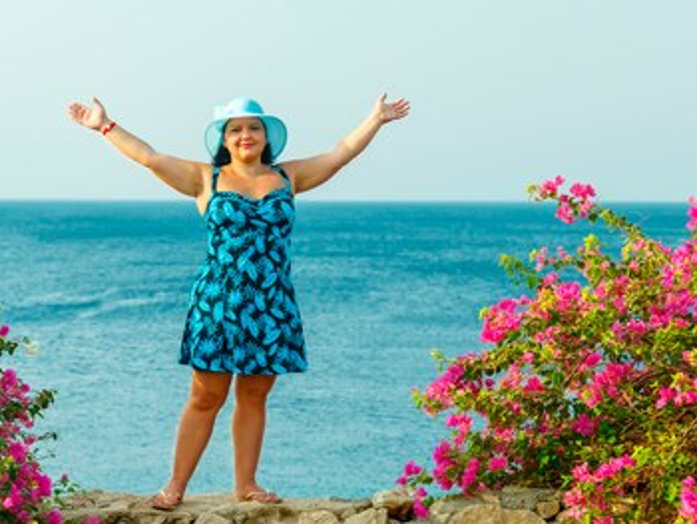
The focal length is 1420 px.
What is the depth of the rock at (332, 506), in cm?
632.4
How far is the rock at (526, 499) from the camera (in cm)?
610.9
